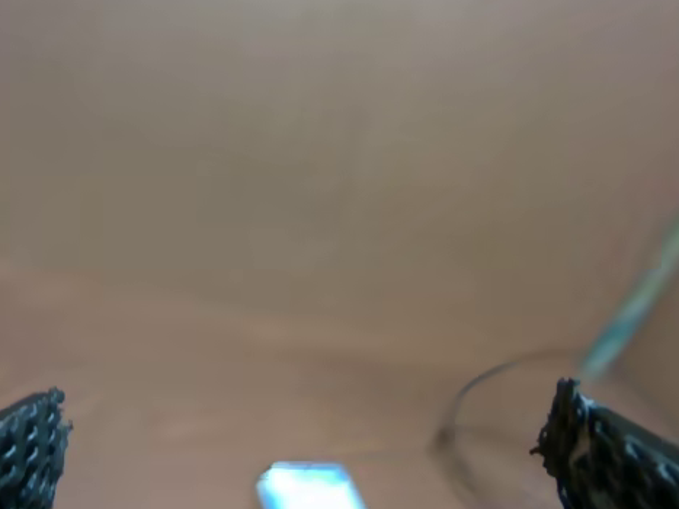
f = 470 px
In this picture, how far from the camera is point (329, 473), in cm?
43.9 cm.
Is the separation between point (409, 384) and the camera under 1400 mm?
Yep.
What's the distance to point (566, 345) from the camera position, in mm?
Depth: 1020 mm.
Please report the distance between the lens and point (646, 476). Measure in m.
Around 0.073 m.
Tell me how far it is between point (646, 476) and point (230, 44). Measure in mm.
Roughly 577 mm.
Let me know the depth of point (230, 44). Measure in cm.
Approximately 54.6 cm.
